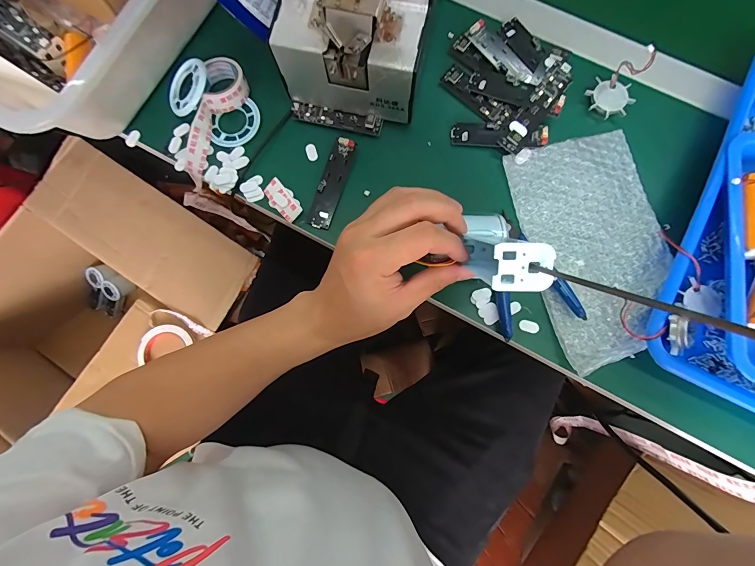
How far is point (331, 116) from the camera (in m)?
0.352
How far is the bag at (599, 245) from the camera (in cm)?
32.5
